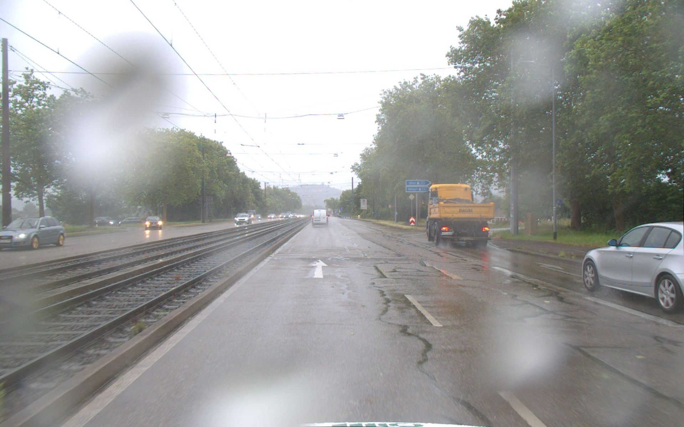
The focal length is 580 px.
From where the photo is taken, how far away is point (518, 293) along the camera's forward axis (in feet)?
37.5

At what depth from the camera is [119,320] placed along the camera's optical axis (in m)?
9.21

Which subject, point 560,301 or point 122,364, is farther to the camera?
point 560,301

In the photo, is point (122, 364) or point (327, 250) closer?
point (122, 364)

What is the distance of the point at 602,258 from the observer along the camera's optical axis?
11343 millimetres

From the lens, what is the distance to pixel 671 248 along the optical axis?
9518 mm

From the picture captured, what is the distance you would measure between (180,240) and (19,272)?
17434mm

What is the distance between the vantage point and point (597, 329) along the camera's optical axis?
785 centimetres

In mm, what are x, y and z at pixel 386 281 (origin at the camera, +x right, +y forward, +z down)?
(878, 12931, 1536)

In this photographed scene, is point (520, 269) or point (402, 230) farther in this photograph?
point (402, 230)

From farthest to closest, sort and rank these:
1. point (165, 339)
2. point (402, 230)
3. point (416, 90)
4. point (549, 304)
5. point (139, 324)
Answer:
point (416, 90), point (402, 230), point (549, 304), point (139, 324), point (165, 339)

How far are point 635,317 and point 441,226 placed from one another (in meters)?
17.6

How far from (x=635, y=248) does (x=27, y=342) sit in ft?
32.6

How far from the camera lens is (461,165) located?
65.9 metres

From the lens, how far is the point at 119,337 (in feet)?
25.4

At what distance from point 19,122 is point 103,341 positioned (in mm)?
46712

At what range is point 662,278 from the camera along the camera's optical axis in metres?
9.55

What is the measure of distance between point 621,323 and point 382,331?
354 cm

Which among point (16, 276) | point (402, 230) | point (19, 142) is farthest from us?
point (402, 230)

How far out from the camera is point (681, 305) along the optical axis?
29.4 ft

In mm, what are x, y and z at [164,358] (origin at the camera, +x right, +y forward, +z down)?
(-1930, 6074, 1491)

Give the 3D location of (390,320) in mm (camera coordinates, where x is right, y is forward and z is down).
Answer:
(617, 8348, 1523)

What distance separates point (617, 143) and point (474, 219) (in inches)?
297
